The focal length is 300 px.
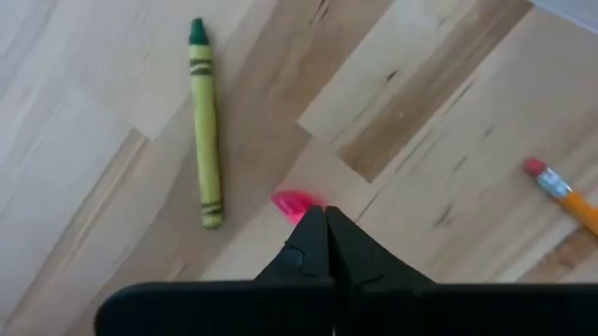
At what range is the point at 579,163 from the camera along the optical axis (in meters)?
0.130

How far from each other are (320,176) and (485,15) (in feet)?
0.304

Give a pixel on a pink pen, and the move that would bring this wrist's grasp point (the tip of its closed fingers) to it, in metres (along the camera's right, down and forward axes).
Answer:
(294, 203), offset (-0.013, -0.004, 0.028)

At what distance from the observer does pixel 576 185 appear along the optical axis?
13.3cm

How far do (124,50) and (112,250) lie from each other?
0.310 ft

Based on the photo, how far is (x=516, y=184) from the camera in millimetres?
134

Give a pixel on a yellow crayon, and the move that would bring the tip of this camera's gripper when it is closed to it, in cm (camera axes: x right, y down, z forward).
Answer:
(206, 140), offset (-5.1, -3.2, 2.2)

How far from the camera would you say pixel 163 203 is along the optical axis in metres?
0.142

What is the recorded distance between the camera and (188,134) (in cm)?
13.4

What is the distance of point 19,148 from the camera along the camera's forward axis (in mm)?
138

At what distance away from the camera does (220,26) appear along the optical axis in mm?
124

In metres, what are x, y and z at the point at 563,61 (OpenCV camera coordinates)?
(0.107, -0.044, 0.122)

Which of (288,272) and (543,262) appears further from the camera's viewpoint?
(543,262)

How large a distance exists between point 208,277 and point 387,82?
0.124m

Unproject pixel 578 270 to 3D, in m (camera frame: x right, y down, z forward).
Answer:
(0.131, 0.047, 0.141)

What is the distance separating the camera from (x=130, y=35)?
125 millimetres

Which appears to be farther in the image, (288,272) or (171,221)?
(171,221)

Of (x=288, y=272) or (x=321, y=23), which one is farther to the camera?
(x=321, y=23)

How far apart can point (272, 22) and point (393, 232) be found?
0.106 metres
